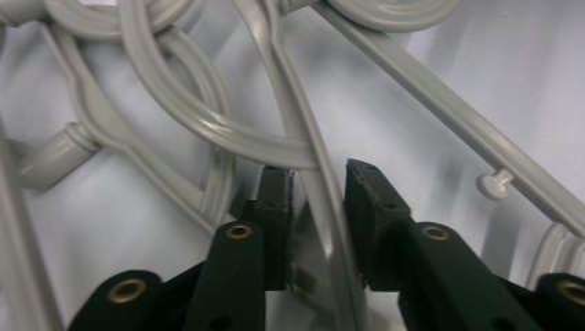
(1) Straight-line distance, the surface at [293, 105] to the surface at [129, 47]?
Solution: 6.1 cm
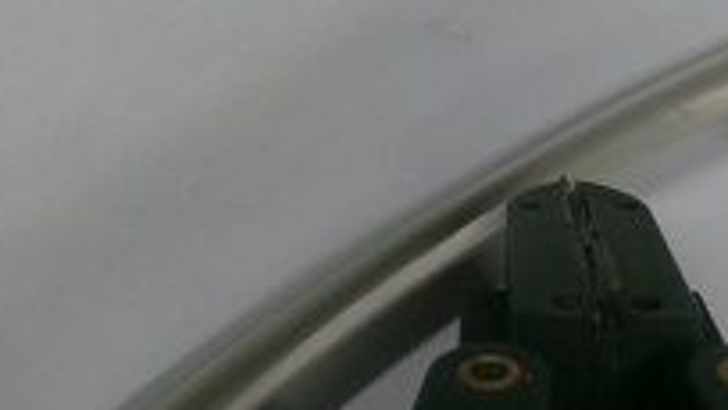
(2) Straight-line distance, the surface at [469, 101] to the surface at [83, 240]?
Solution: 6.8 cm
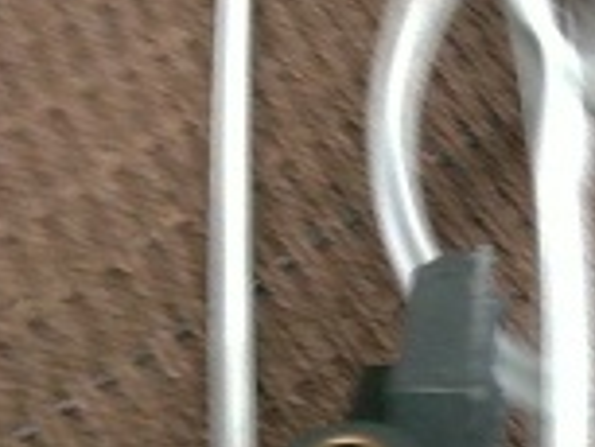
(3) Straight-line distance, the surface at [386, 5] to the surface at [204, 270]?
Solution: 10.1 cm
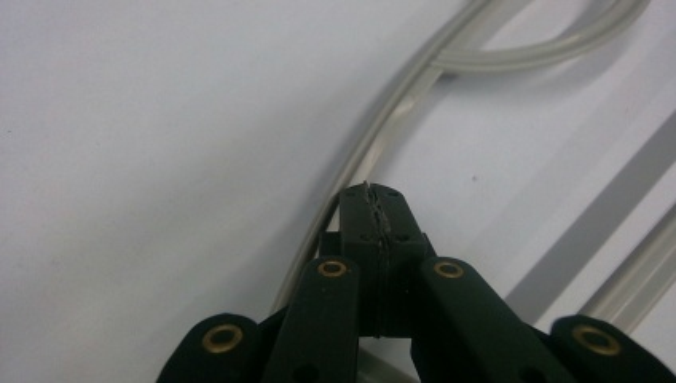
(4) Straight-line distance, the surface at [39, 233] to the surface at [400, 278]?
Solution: 12.8 cm
